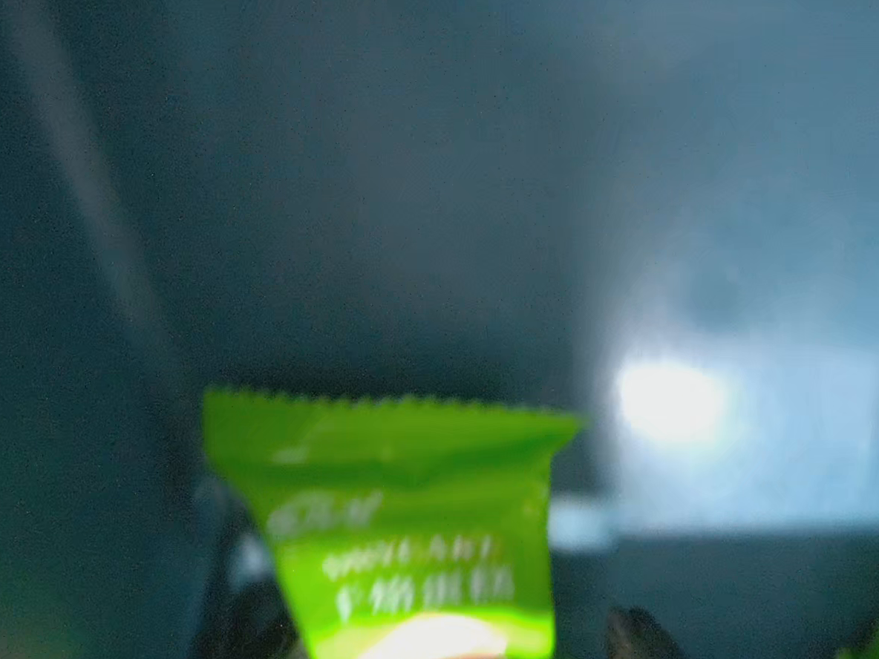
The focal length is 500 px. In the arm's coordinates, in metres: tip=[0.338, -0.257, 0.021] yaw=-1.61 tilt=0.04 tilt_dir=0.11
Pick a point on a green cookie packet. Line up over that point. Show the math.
Green cookie packet: pixel (410, 562)
Going straight down, the gripper lands at: (436, 608)
Error right in the image ≈ -0.005 m
Error up in the image ≈ 0.019 m
Image right, in the arm's axes = (cos(yaw), sin(yaw)) = (cos(-1.61), sin(-1.61)) = (-0.039, -0.999)
Image up, in the arm's axes = (-sin(yaw), cos(yaw)) = (0.999, -0.039)
Move = error right × image right + error up × image up = -0.005 × (-0.039, -0.999) + 0.019 × (0.999, -0.039) = (0.019, 0.004) m
New position = tip + move = (0.338, -0.257) + (0.019, 0.004) = (0.357, -0.253) m
Length of the move = √(0.019² + 0.004²) = 0.019 m
Already lined up (within 0.02 m)? 0.019 < 0.02, so yes
